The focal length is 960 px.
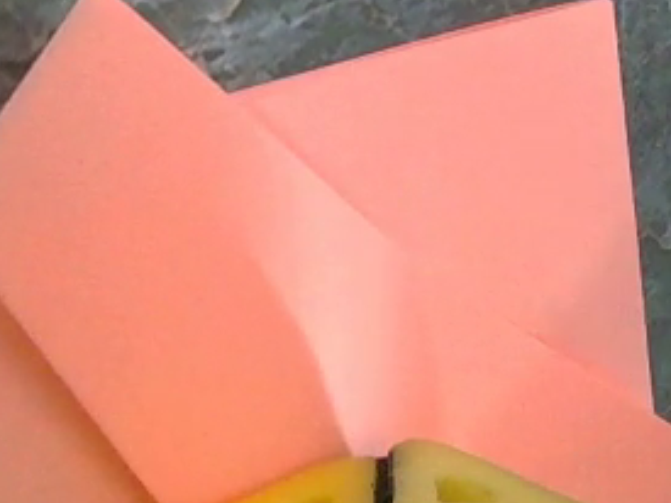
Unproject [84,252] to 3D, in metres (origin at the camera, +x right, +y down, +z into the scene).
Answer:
(-0.019, 0.000, 0.075)

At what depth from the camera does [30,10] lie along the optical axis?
7.1 centimetres

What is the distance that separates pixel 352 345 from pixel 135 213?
26 mm

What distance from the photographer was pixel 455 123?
99 millimetres

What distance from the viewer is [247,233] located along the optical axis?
83 millimetres

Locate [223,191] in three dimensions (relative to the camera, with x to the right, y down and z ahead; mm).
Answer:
(-9, -5, 81)

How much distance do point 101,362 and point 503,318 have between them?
0.048m

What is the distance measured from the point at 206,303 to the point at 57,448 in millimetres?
16

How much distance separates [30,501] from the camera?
0.077 metres

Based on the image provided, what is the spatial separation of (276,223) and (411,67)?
0.073ft

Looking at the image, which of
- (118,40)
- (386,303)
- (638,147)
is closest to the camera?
(118,40)

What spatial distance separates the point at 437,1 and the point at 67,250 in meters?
0.045

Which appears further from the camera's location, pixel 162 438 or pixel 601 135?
pixel 601 135

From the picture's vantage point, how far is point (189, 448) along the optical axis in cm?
8.3

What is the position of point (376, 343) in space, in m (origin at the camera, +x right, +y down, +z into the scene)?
(0.004, 0.009, 0.095)

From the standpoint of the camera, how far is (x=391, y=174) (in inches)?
3.72

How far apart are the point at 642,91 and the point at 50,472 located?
8.2cm

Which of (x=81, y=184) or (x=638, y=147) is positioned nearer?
(x=81, y=184)

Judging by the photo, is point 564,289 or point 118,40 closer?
point 118,40

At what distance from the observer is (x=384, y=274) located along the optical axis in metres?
0.094

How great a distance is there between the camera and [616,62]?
11.4 centimetres

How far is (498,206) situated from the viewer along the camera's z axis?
4.11 inches

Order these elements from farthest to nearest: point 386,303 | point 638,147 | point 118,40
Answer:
point 638,147
point 386,303
point 118,40
